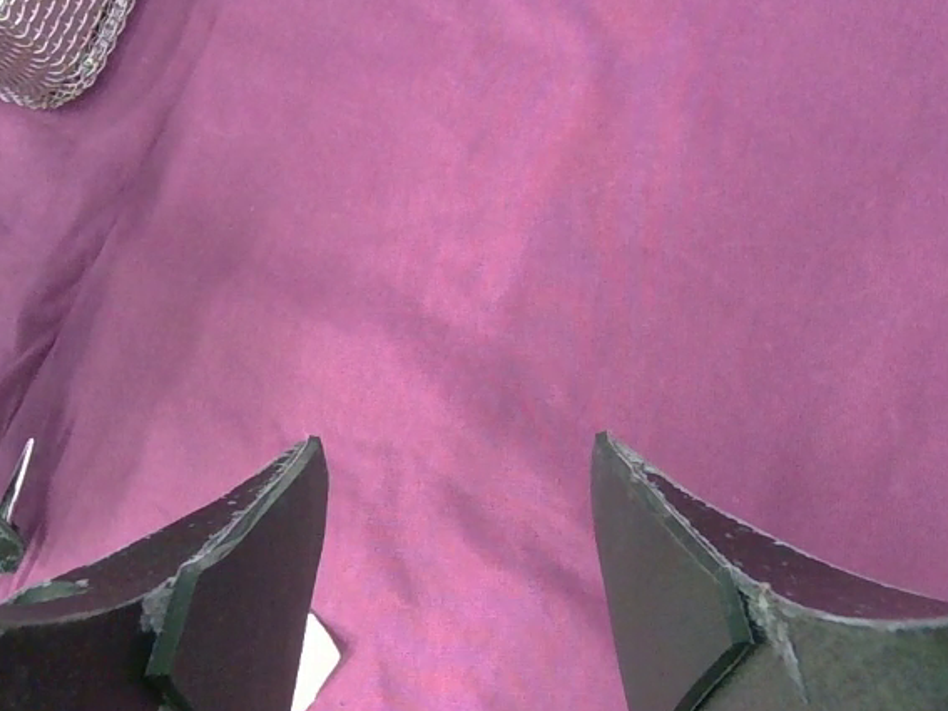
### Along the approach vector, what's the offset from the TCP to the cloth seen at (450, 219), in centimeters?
approximately 13.0 cm

